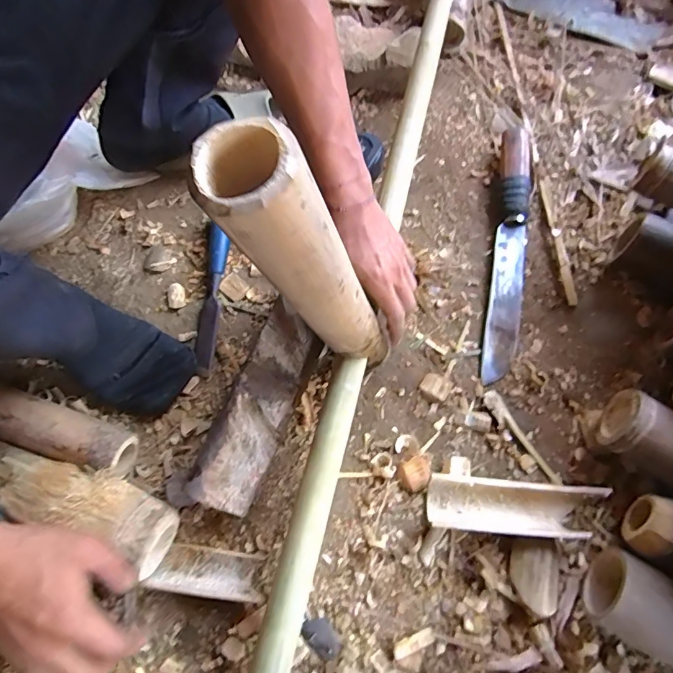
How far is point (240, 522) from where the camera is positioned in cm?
48.6

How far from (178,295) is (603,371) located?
0.517m

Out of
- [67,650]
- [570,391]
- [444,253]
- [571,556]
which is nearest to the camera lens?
[67,650]

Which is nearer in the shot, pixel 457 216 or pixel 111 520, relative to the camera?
pixel 111 520

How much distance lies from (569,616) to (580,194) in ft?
1.631

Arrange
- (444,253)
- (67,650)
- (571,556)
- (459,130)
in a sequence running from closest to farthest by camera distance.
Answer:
(67,650) → (571,556) → (444,253) → (459,130)

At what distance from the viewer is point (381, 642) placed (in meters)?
0.453

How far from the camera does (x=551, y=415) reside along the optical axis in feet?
1.710

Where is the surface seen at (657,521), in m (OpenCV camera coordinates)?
(0.301, 0.174, 0.427)

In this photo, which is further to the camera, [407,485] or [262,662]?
[407,485]

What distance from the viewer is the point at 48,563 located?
32.8cm

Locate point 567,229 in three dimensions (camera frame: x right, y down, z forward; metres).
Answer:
(0.302, -0.140, 0.595)

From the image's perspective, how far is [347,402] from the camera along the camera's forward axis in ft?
1.494

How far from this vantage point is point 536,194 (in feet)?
1.990

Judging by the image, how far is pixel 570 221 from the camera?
0.597m

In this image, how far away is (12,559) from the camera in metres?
0.318

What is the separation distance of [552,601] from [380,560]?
0.173 metres

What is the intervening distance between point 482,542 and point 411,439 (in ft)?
0.415

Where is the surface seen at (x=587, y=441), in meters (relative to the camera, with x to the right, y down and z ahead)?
(0.282, 0.118, 0.511)

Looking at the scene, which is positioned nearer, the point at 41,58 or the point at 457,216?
the point at 41,58

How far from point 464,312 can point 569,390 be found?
0.149 metres

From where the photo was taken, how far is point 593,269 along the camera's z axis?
1.876ft

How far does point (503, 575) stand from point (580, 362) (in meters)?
0.253
